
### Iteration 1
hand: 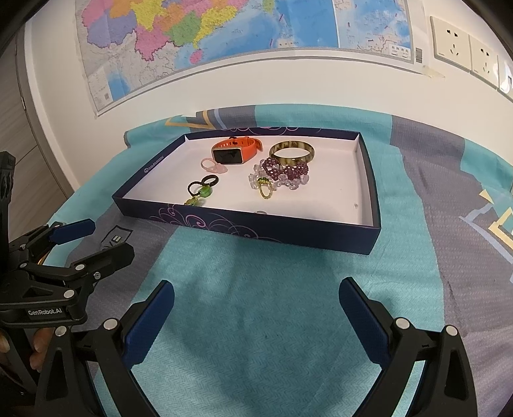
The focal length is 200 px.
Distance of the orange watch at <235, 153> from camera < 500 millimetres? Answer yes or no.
Yes.
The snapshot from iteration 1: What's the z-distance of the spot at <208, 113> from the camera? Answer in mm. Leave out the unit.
398
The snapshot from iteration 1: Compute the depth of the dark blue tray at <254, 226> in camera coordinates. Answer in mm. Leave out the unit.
162

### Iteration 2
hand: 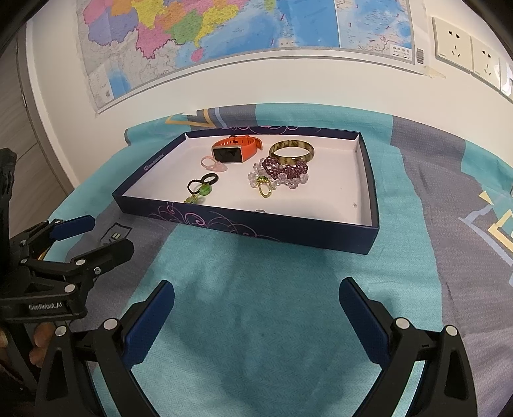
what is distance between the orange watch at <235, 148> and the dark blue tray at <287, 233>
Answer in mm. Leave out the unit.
153
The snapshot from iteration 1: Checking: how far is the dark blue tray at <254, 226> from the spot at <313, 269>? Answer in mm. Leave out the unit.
57
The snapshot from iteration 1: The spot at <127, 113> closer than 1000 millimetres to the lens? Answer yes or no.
Yes.
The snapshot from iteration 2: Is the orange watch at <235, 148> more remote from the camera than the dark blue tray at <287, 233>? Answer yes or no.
Yes.
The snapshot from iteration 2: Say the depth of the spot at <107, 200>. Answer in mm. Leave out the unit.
274
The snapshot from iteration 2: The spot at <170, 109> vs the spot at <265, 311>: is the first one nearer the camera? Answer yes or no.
No.
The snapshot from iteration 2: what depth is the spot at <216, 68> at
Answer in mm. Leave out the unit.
340
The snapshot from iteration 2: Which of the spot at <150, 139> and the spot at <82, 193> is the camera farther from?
spot at <150, 139>
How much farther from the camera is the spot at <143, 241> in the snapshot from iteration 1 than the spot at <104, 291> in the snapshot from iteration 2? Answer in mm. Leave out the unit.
47
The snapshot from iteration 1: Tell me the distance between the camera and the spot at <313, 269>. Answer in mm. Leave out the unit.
143
